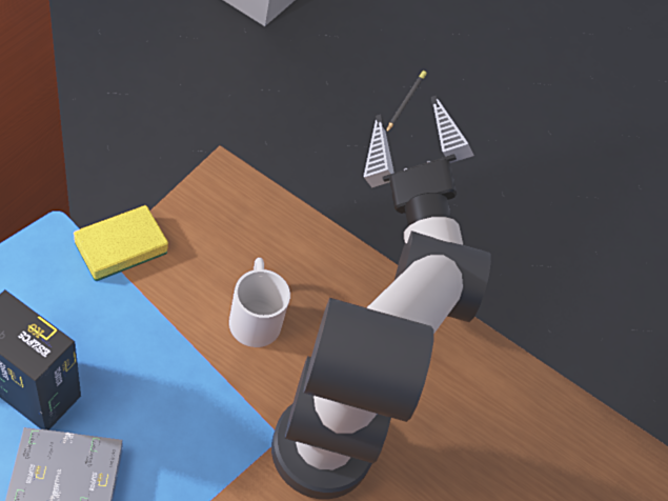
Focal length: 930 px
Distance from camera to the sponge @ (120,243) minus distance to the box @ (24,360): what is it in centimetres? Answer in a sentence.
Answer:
The sponge @ (120,243) sits 25 cm further back.
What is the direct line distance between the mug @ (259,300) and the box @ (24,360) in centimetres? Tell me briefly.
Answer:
Estimated: 36 cm.
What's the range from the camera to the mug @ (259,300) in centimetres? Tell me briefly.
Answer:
About 130 cm.
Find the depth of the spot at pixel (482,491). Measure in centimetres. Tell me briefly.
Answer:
Maybe 121 cm.
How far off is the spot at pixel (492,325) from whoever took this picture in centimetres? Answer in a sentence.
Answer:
It's about 237 cm away.
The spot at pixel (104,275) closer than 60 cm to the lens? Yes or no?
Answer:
no
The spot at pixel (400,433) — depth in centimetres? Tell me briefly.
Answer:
Looks like 124 cm.
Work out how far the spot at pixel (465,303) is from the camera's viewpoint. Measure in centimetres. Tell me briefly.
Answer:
Approximately 122 cm.
